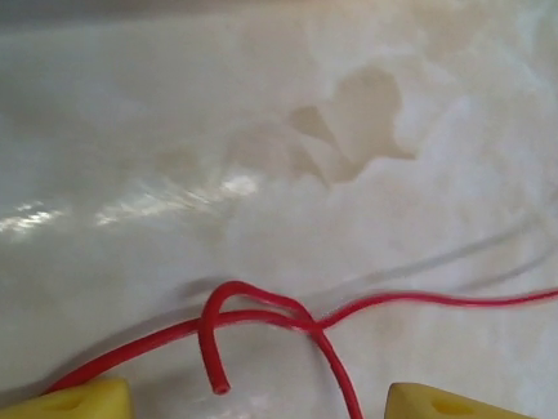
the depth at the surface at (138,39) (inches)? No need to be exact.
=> Maybe 4 in.
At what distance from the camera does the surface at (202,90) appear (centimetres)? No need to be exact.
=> About 10 cm.
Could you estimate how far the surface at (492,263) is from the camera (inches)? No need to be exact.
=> Roughly 7 in.
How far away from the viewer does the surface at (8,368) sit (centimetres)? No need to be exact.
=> Roughly 8 cm from the viewpoint.
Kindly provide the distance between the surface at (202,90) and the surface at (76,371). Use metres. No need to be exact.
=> Best guess: 0.06 m.
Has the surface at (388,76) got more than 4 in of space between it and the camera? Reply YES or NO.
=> YES
